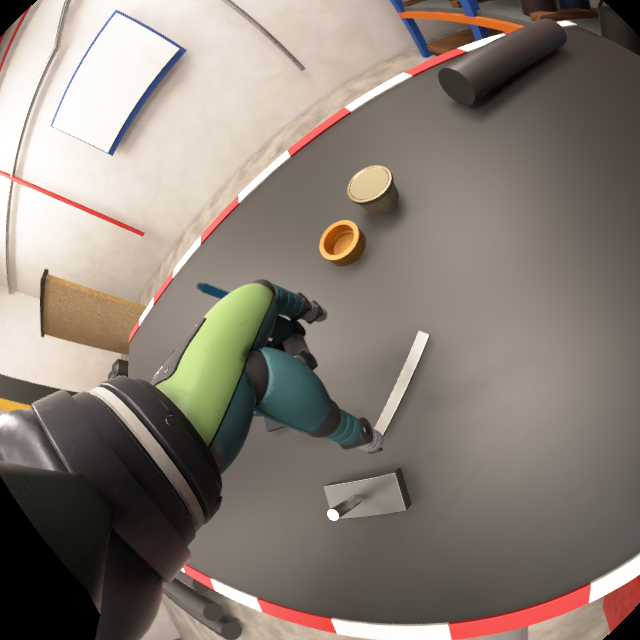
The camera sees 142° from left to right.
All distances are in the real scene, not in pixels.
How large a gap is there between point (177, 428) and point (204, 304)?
728 mm

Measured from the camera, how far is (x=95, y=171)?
2065 millimetres

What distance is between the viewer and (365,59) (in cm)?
190.4

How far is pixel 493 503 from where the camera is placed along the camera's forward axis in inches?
8.39

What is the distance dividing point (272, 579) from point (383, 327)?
0.586m

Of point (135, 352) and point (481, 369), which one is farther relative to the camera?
point (135, 352)

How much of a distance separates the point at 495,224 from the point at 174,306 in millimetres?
992

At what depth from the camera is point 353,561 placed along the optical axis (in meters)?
0.285

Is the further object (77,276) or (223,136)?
(77,276)

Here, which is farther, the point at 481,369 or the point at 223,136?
the point at 223,136

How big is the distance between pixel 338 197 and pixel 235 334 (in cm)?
48.4

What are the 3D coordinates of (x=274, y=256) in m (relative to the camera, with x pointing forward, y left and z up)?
(0.567, 0.103, 0.144)

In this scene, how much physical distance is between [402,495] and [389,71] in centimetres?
341.3

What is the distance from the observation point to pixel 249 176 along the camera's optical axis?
2.697m

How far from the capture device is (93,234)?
111.28 inches

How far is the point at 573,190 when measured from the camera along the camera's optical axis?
220 mm

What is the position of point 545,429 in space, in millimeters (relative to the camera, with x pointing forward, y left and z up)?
(205, -272, -132)

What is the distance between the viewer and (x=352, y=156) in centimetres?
50.7

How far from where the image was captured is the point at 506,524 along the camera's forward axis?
0.190 m

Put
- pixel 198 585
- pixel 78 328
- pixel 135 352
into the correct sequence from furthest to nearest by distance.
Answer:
pixel 78 328 > pixel 198 585 > pixel 135 352

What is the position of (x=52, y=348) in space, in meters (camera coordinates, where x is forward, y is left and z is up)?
(3.185, 5.458, -0.582)

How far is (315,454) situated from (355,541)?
0.167m

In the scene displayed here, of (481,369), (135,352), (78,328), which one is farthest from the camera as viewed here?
(78,328)
